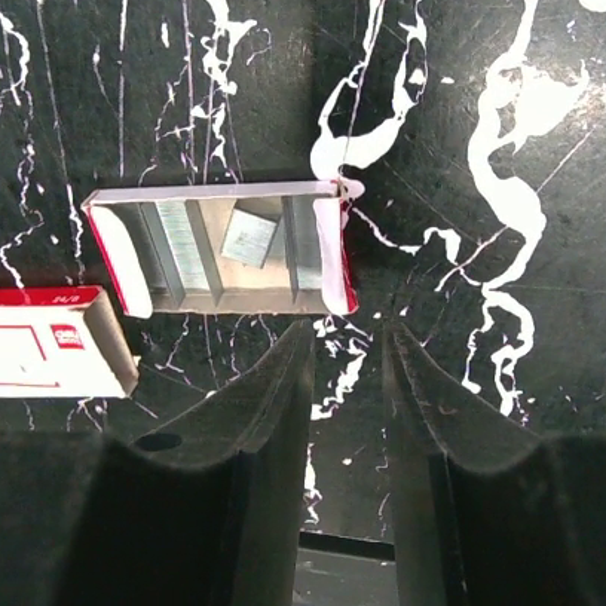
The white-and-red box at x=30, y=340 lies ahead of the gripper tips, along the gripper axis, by 1.6 centimeters.
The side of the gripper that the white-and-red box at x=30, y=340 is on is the left.
